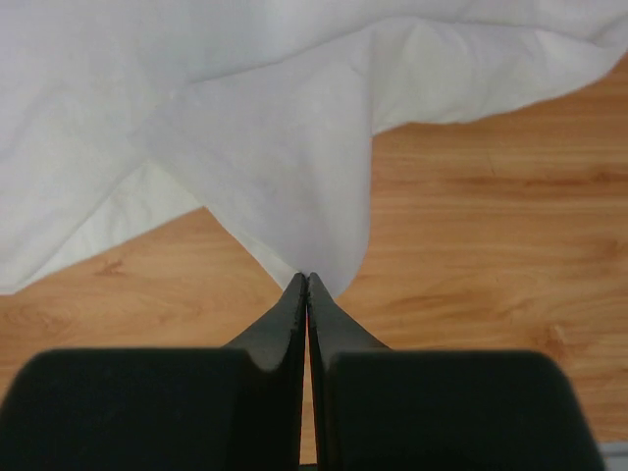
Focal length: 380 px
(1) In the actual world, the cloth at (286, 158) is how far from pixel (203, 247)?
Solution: 8.8 cm
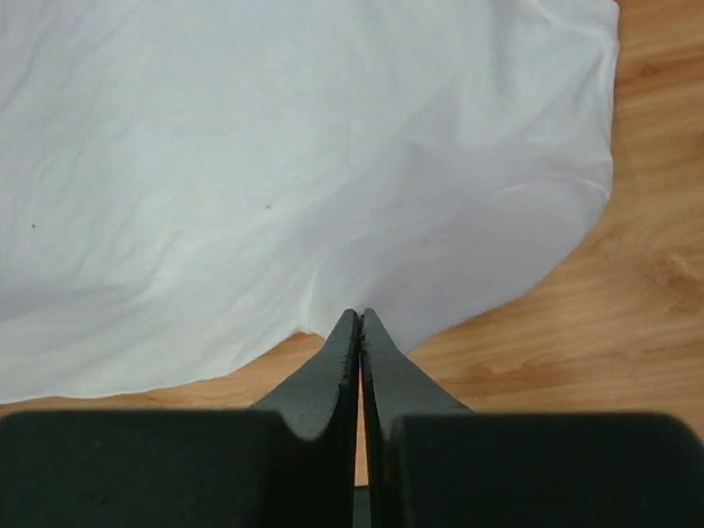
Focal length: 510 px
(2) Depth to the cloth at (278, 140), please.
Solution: 40.3 cm
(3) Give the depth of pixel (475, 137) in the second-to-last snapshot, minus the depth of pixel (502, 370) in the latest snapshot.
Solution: -9.8 cm
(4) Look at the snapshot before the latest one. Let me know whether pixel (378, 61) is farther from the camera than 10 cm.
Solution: Yes
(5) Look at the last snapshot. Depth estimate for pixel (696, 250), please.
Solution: 32.0 cm
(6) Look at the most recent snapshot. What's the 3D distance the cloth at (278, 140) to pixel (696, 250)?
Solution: 30.7 cm
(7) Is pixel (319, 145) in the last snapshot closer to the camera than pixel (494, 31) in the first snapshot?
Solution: No
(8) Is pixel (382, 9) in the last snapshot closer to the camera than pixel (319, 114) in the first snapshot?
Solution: No
